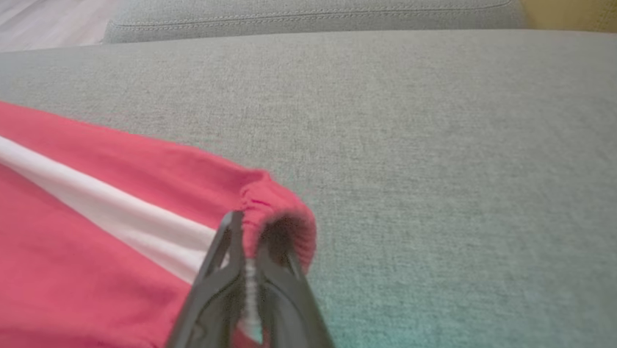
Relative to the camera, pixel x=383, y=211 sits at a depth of fifteen centimetres.
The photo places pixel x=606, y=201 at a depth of sixteen centimetres.
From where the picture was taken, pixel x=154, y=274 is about twelve centimetres away.
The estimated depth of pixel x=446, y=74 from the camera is twenty-four centimetres.
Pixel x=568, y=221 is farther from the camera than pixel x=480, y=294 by three centimetres.
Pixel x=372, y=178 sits sixteen centimetres from the camera.
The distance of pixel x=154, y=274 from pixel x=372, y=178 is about ten centimetres.
